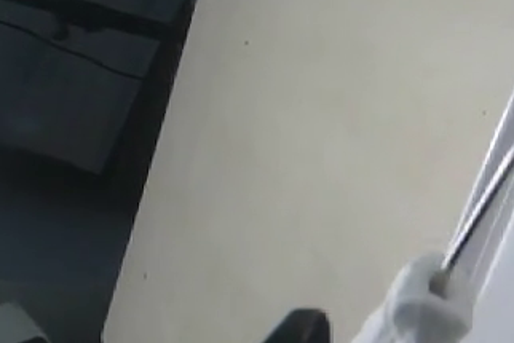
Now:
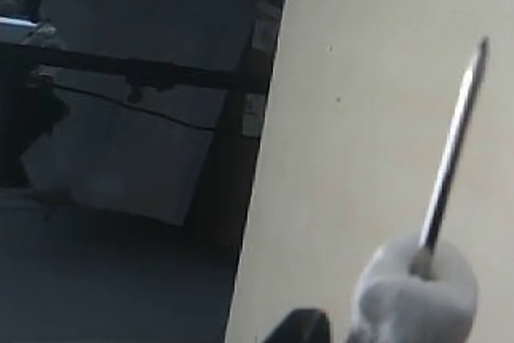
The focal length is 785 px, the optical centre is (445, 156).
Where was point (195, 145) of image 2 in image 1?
[121, 94]
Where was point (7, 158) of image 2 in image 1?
out of view
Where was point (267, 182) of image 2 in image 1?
[175, 123]
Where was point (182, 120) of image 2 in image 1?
[110, 66]
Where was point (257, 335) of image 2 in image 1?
[148, 270]
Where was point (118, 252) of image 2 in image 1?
[30, 193]
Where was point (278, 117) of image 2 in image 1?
[192, 60]
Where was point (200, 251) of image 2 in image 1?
[115, 200]
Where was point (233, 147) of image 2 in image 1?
[160, 100]
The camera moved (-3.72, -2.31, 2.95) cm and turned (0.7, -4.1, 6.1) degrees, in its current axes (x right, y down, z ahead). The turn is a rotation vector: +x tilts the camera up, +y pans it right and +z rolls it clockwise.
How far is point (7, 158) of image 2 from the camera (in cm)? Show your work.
In image 1: out of view, so can't triangulate
Estimated depth ≈ 182.3 cm
